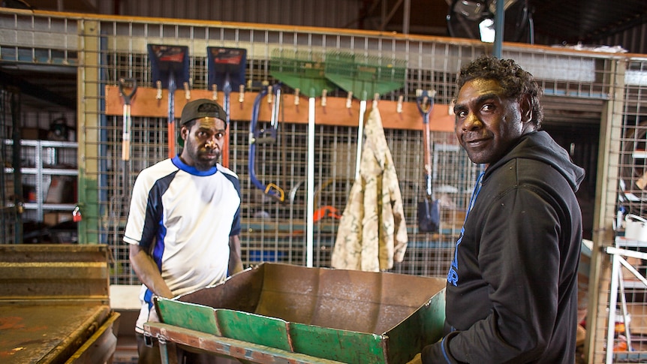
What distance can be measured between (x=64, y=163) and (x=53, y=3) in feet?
7.31

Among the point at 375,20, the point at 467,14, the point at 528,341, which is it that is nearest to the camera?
the point at 528,341

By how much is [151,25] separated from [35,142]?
9.81 feet

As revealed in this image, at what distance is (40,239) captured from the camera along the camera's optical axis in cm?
440

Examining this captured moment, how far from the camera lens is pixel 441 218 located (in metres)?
2.91

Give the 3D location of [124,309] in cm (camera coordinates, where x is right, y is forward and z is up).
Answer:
(-138, 256, -89)

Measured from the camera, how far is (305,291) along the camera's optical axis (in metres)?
1.77

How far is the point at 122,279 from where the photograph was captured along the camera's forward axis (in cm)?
282

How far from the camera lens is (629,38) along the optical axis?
4.40m

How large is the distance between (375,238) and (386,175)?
431 millimetres

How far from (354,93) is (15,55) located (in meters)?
2.38

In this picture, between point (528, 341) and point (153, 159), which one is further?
point (153, 159)

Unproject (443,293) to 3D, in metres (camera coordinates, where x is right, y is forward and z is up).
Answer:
(0.45, 1.37, -0.41)

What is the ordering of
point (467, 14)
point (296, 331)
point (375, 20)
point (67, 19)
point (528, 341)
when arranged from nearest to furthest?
point (528, 341)
point (296, 331)
point (67, 19)
point (467, 14)
point (375, 20)

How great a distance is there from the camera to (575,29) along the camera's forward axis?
4930 millimetres

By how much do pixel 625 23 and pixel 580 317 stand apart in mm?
3454

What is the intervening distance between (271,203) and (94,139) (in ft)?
4.33

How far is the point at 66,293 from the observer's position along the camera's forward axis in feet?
5.32

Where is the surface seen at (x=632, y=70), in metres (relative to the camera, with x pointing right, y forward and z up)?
(2.44, 2.89, 0.88)

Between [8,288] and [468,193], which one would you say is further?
[468,193]

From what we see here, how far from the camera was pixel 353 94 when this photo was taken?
2.75 metres

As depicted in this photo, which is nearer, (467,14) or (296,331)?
(296,331)

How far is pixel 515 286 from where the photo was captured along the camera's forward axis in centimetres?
85
